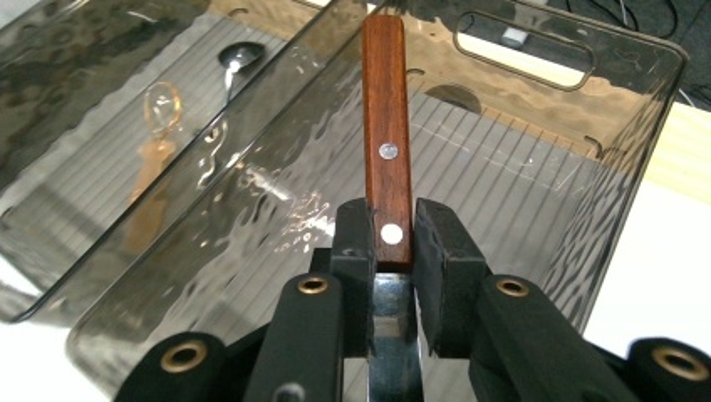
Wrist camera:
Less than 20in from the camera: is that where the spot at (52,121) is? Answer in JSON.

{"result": true}

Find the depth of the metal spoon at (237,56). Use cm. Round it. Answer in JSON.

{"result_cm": 29}

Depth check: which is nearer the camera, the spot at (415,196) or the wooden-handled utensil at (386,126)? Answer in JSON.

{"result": "wooden-handled utensil at (386,126)"}

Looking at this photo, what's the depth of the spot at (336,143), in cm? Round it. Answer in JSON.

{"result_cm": 24}

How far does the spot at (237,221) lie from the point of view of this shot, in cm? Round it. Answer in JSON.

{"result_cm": 19}

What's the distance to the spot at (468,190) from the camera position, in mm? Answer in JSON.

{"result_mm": 232}

